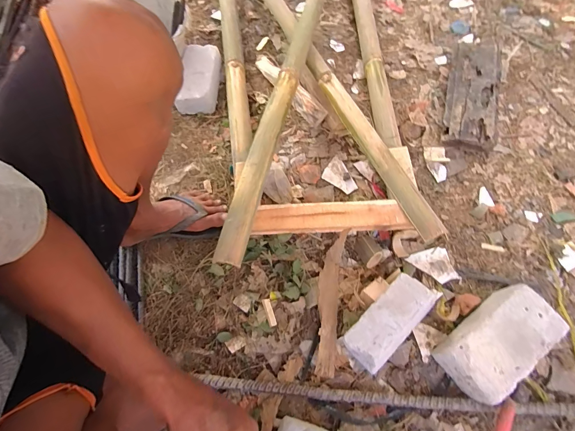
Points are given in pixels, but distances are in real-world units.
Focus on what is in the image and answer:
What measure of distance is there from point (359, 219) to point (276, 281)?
0.23 m

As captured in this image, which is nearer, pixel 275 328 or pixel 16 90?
pixel 16 90

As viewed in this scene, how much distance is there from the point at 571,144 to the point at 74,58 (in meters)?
1.06

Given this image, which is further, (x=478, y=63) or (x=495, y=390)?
(x=478, y=63)

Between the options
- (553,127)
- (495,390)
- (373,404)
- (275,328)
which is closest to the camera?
(495,390)

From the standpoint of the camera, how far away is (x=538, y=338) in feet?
1.69

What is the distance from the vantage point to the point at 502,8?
1.02 metres

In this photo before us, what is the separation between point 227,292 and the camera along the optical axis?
0.69m

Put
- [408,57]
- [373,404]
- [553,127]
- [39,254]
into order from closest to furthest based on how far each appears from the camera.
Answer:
[39,254]
[373,404]
[553,127]
[408,57]

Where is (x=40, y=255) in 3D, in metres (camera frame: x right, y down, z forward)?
(-0.226, 0.037, 0.293)

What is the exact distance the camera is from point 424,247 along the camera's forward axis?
0.69m

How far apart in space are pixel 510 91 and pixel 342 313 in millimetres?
804

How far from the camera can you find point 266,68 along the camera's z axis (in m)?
0.95

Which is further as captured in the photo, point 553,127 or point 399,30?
point 399,30

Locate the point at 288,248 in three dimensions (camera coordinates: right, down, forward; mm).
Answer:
(3, 73, 687)

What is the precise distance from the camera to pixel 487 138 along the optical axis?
28.98 inches

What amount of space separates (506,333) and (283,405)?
1.388ft

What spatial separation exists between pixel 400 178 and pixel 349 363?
0.39m

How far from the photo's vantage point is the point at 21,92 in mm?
306

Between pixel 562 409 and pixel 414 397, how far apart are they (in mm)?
256

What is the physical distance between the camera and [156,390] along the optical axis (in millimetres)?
303

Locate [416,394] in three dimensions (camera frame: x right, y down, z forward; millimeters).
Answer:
(241, 332, 571)

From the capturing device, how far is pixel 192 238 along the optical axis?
28.69 inches
